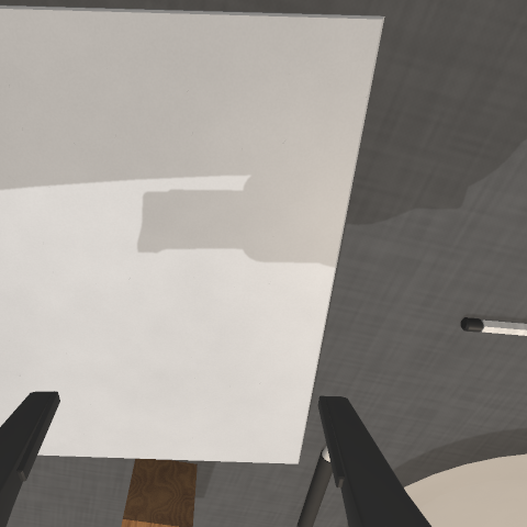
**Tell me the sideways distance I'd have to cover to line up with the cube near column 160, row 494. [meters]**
Left: 0.029 m

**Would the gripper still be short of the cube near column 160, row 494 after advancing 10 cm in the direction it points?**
No

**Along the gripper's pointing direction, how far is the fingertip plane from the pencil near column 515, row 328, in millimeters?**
87 mm

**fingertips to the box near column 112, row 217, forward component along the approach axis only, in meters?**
0.064 m

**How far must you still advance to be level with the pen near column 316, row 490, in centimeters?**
8.4 cm

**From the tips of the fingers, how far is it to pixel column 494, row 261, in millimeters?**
167 mm

